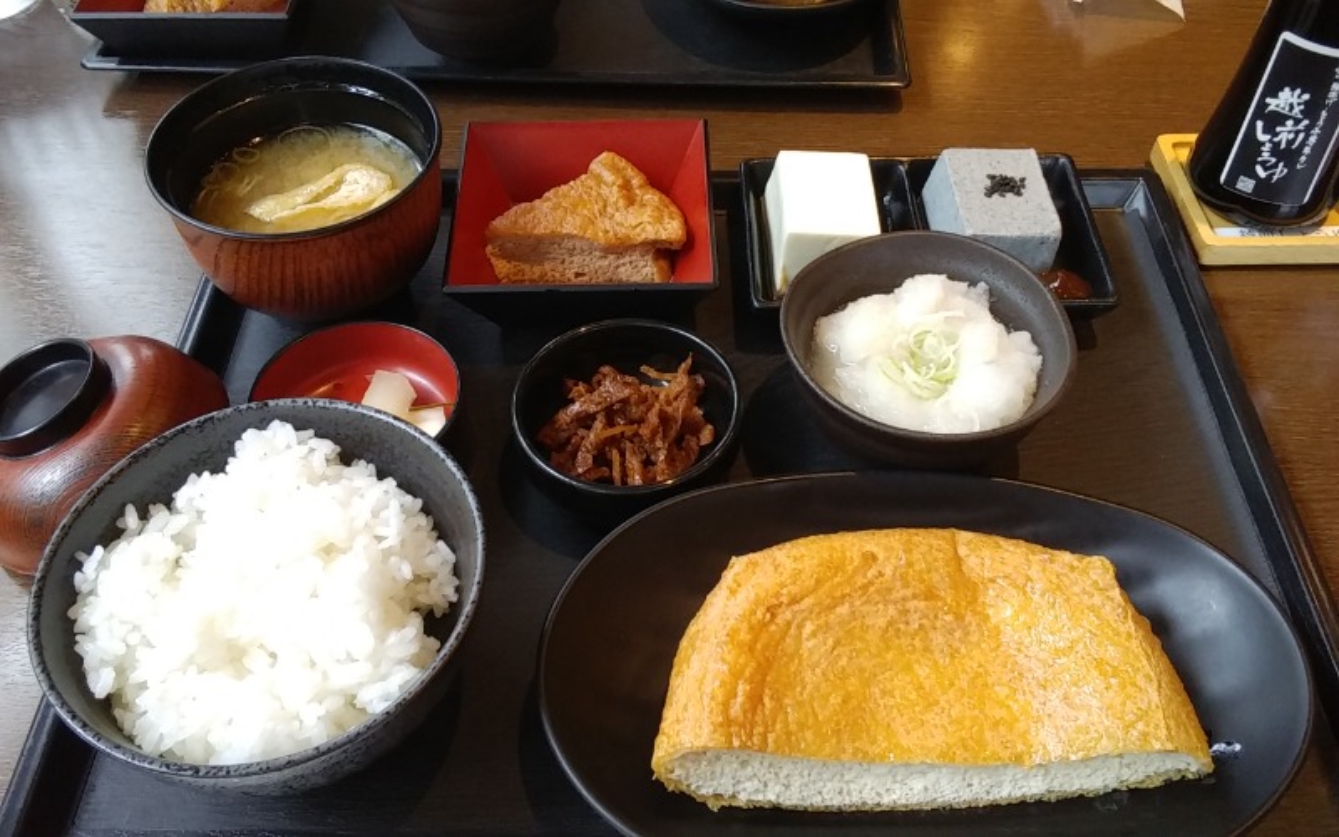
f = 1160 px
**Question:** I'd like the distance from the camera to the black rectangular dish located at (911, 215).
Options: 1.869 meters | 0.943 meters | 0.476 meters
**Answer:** 0.476 meters

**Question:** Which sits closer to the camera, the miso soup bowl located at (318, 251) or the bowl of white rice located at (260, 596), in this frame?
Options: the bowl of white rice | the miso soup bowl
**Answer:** the bowl of white rice

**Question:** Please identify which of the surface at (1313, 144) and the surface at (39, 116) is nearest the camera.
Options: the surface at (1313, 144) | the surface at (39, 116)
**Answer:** the surface at (1313, 144)

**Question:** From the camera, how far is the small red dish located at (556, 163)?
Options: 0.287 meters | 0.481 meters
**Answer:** 0.481 meters

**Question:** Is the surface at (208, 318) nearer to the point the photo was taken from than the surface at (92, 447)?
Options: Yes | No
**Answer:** No

